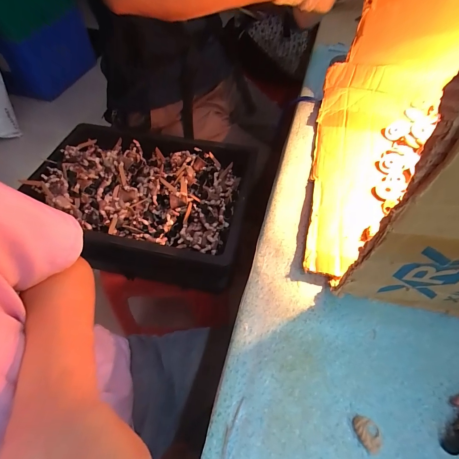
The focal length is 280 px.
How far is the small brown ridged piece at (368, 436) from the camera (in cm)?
22.1
